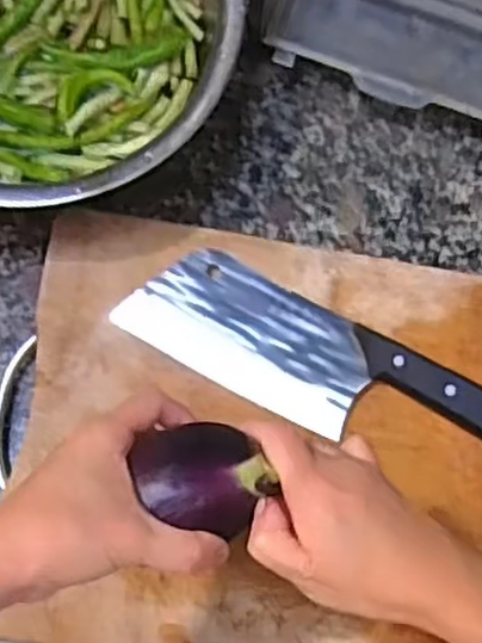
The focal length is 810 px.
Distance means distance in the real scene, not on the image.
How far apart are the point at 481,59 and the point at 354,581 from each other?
1.426 ft

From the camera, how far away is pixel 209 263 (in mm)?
568

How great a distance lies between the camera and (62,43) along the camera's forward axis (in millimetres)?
587

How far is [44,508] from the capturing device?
33.3 centimetres

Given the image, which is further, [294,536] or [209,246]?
[209,246]

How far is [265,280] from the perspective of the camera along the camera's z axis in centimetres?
56.7

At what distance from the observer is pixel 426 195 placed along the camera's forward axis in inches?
24.28

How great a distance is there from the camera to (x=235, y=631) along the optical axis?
50.6 cm

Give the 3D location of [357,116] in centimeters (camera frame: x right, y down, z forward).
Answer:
(8.8, -15.1, 63.1)

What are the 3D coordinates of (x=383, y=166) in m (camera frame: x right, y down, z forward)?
(0.107, -0.113, 0.622)

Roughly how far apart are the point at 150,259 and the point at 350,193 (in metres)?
0.16

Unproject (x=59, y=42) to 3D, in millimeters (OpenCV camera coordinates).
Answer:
(-122, -186, 587)

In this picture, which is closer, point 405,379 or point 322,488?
point 322,488

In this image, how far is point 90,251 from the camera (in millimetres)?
576

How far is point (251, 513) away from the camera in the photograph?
1.231 feet

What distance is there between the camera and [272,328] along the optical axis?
0.56m

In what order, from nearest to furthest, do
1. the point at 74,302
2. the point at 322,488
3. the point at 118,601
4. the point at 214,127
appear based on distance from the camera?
the point at 322,488 < the point at 118,601 < the point at 74,302 < the point at 214,127

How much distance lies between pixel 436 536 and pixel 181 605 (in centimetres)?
21.8

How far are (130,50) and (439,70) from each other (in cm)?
22.4

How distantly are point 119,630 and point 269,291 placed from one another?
24.6cm

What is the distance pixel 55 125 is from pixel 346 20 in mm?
229

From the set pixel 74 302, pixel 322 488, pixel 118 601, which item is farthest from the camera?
pixel 74 302

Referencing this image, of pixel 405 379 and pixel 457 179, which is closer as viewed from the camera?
pixel 405 379
